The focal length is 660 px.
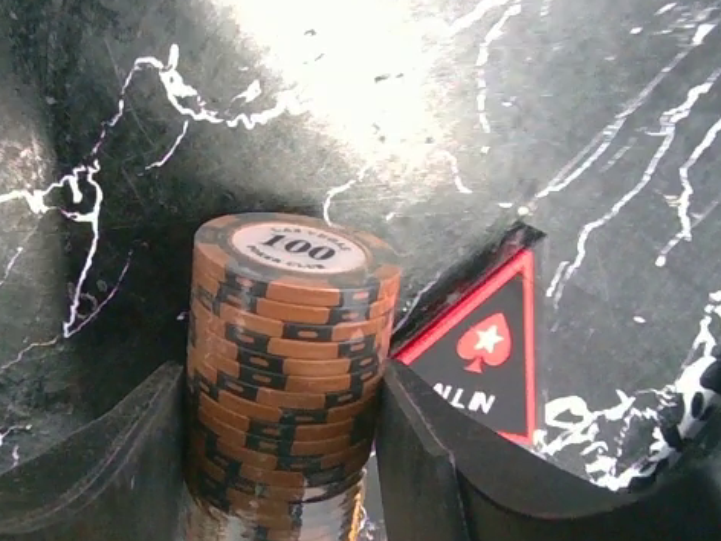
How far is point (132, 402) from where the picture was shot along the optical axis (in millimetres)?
110

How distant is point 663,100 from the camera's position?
172 mm

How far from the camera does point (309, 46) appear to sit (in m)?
0.141

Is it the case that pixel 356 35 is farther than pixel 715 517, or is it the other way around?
pixel 356 35

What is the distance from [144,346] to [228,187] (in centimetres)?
4.3

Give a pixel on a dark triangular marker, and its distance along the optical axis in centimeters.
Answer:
(486, 349), 17.7 centimeters

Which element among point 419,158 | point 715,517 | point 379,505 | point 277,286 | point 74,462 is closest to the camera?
point 715,517

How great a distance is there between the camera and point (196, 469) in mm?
130

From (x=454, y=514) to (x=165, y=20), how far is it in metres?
0.106

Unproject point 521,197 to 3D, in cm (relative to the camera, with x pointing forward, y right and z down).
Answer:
(17.0, 3.9, -1.8)

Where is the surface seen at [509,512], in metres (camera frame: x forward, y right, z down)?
(0.061, 0.013, 0.022)

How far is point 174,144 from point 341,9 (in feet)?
0.147

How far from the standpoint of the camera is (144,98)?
13.4 centimetres

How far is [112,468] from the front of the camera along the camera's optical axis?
8.2 cm

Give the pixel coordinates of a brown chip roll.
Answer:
(290,356)

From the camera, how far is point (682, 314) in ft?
0.659

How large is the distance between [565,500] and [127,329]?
11.2 centimetres

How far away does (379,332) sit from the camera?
0.125m

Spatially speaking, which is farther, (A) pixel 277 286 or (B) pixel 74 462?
(A) pixel 277 286
